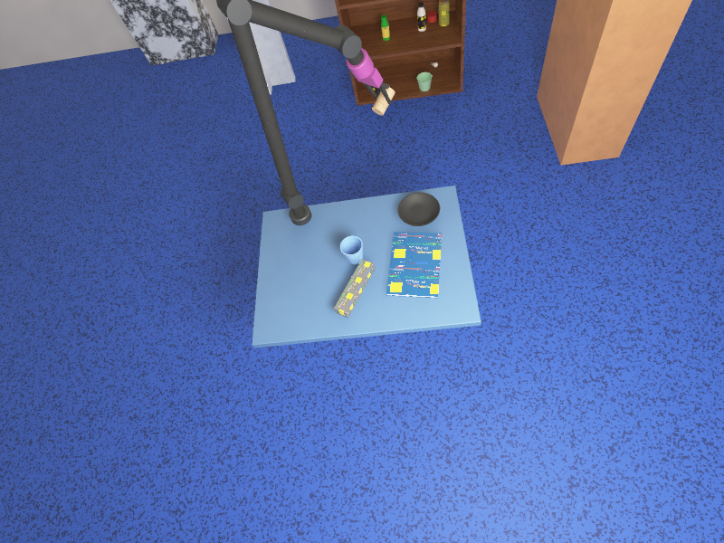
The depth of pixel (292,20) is 107 cm.
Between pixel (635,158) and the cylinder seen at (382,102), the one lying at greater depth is pixel (635,158).
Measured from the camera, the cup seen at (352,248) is 152 cm away.
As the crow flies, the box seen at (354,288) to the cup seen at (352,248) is 16 cm.
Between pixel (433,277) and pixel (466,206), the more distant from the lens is pixel (466,206).
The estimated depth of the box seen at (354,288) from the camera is 142 cm.
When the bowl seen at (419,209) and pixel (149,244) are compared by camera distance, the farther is pixel (149,244).
